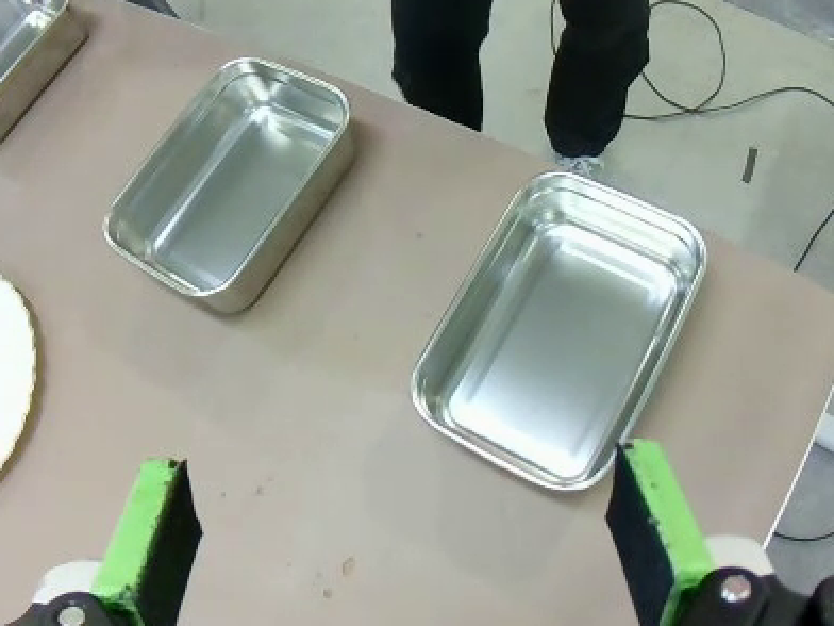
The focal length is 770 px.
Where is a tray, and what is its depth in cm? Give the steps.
Location: (539, 369)
Edges: (469, 276), (656, 378)
Size in the image = √((656 − 469)² + (378 − 276)²) = 213 px
Physical size ≈ 13.5 cm
Distance = focal length × physical size ÷ size in the image = 770 × 13.5 ÷ 213 = 48.8 cm
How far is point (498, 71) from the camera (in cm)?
169.8
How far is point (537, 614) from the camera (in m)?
0.420
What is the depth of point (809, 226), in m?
1.383
